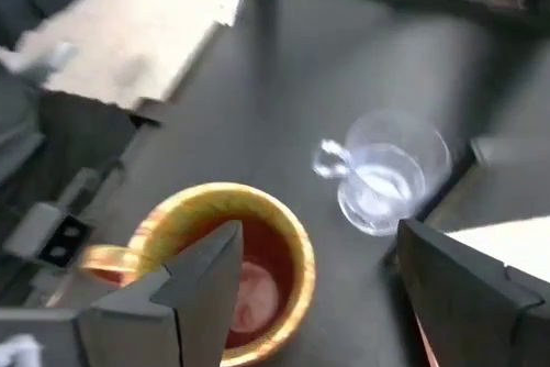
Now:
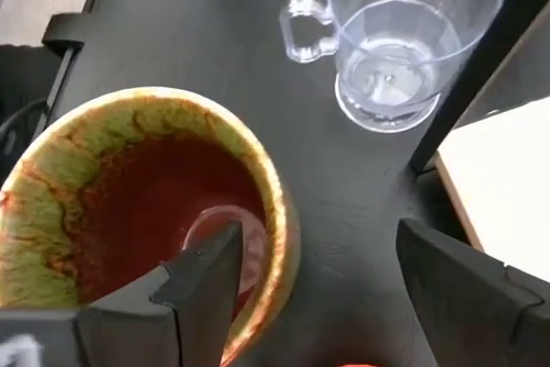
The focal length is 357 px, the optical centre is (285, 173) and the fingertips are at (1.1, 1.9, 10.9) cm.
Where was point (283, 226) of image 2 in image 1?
[310, 280]
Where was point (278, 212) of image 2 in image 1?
[307, 271]
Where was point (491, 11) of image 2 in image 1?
[444, 167]
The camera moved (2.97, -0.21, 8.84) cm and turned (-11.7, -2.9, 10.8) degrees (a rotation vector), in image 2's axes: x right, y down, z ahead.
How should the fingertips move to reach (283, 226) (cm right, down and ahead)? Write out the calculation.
Same point in image 1: (310, 280)
Lens distortion: small
Corrected for the turn = (310, 280) rotated by (11.7, 2.9, -10.8) degrees = (339, 197)
Disparity in x = 339 - 283 = 56 px
Pixels from centre = 339 - 285 = 54 px
Depth = (focal length * move right - pixels from centre * move ahead) / disparity = (357 * 2.97 - 54 * 8.84) / 56 = (1060.29 - 477.36) / 56 = 582.93 / 56 = 10.4 cm
Right of the camera = (x - centre x) * depth / focal length = (283 - 285) * 10.4 / 357 = -0.1 cm
Down from the camera = (y - centre y) * depth / focal length = (226 - 173) * 10.4 / 357 = 1.5 cm
From the fingertips = (right, down, depth) - fingertips = (-0.1, 1.5, 10.4) - (1.1, 1.9, 10.9) = (-1.2, -0.4, -0.5) cm
Would the fingertips close on that exact spot? yes
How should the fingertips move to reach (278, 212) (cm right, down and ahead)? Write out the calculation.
Same point in image 1: (307, 271)
Lens distortion: small
Corrected for the turn = (307, 271) rotated by (11.7, 2.9, -10.8) degrees = (335, 189)
Disparity in x = 335 - 278 = 57 px
Pixels from centre = 335 - 285 = 50 px
Depth = (focal length * move right - pixels from centre * move ahead) / disparity = (357 * 2.97 - 50 * 8.84) / 57 = (1060.29 - 442) / 57 = 618.29 / 57 = 10.8 cm
Right of the camera = (x - centre x) * depth / focal length = (278 - 285) * 10.8 / 357 = -0.2 cm
Down from the camera = (y - centre y) * depth / focal length = (212 - 173) * 10.8 / 357 = 1.2 cm
From the fingertips = (right, down, depth) - fingertips = (-0.2, 1.2, 10.8) - (1.1, 1.9, 10.9) = (-1.3, -0.7, -0.1) cm
Would the fingertips close on that exact spot? yes
